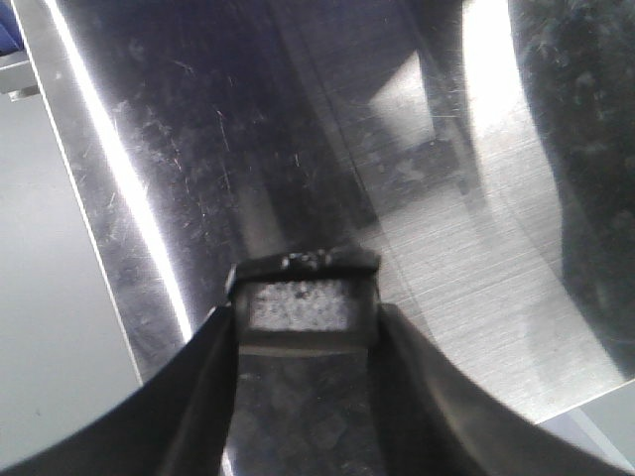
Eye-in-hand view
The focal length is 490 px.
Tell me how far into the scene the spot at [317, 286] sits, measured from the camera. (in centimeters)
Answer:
10.4 centimeters
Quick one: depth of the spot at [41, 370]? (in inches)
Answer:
38.8 inches
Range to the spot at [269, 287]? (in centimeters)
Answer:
10.6 centimeters
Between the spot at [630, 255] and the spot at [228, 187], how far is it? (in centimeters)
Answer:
24.6 centimeters
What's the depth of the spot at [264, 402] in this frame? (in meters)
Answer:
0.281 meters
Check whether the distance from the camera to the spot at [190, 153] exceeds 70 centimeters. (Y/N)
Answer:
N
